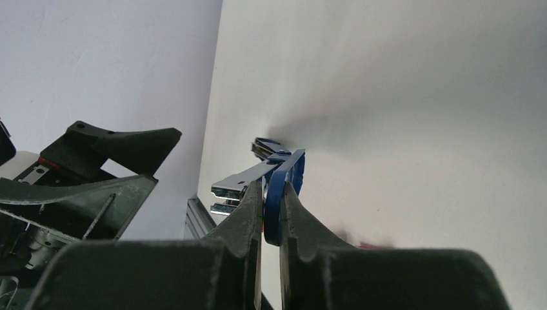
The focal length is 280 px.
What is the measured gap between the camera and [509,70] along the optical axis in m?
0.16

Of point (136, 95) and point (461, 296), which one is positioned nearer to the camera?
point (461, 296)

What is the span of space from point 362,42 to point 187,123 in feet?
1.85

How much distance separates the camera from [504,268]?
0.16 m

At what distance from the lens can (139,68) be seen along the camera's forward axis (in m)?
0.65

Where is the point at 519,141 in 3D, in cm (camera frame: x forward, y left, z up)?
(15.8, -14.0, 0.8)

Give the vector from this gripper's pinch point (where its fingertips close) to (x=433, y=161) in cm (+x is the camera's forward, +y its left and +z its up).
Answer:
(5.1, -11.7, 1.3)

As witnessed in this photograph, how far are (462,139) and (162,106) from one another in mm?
662

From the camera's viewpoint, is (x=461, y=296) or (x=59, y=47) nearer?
(x=461, y=296)

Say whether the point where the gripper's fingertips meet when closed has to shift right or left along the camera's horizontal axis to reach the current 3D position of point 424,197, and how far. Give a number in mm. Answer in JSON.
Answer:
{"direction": "right", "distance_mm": 112}

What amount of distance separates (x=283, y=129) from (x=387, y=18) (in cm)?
18.5

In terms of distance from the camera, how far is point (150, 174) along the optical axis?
1.071ft

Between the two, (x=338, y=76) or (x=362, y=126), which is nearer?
(x=362, y=126)

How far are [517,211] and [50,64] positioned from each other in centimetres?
76.2

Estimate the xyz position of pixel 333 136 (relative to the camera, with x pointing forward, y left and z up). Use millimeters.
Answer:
(292, -61, 20)

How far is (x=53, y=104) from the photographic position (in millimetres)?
585

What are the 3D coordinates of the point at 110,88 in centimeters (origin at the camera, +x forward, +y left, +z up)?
(62.8, 37.8, 15.2)

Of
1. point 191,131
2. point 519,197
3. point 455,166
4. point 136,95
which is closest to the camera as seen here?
point 519,197

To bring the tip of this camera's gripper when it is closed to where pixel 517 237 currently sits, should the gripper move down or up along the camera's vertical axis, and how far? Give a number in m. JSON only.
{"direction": "down", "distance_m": 0.030}

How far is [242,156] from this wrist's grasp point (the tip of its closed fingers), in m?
0.35

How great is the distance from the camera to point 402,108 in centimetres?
22.5

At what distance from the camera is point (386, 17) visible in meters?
0.24

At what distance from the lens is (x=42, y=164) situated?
26.6 centimetres

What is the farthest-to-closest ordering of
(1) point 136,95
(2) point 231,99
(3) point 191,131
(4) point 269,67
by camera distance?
(3) point 191,131 > (1) point 136,95 > (2) point 231,99 > (4) point 269,67

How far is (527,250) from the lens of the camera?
0.15 metres

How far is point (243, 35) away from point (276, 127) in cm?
22.9
